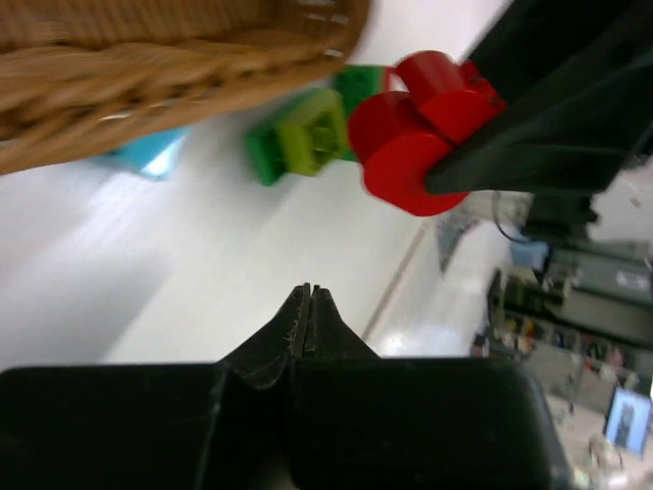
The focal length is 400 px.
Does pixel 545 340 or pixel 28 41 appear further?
pixel 545 340

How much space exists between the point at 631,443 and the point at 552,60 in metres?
3.27

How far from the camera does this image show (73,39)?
0.13m

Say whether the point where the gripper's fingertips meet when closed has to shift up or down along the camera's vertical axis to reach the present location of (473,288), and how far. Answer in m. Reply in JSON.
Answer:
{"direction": "down", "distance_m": 0.064}

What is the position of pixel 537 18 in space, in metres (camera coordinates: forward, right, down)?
(0.169, 0.088, -0.097)

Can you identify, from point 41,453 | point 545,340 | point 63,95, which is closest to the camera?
point 41,453

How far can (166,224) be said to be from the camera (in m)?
0.19

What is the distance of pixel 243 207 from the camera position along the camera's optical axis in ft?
0.75

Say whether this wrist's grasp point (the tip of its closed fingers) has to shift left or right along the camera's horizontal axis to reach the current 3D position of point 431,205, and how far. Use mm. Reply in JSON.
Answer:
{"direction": "right", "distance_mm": 55}

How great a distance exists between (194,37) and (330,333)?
14.4 cm

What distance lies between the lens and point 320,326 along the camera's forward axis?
0.10 metres

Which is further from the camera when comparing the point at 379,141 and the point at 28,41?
the point at 379,141

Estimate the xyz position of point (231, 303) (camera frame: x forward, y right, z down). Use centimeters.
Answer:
(23.9, -5.9, 3.5)

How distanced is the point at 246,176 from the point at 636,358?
249.07 inches

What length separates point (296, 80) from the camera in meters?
0.15

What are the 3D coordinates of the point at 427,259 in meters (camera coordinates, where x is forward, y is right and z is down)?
(0.506, 0.122, 0.018)

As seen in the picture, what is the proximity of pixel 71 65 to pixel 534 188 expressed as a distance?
0.587ft

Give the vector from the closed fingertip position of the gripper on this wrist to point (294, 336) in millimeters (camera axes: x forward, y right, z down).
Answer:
(-54, -2, 3)

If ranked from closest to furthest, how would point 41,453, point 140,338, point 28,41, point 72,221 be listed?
point 41,453, point 28,41, point 72,221, point 140,338

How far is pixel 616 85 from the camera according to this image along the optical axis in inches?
5.83

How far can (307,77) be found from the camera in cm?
15.9

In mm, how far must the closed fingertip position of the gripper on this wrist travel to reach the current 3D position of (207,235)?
89

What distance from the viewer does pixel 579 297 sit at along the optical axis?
528.3 cm

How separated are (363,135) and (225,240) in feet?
0.33

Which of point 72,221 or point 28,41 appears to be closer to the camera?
point 28,41

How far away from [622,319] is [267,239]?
610.0 centimetres

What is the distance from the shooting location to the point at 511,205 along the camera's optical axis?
0.50 m
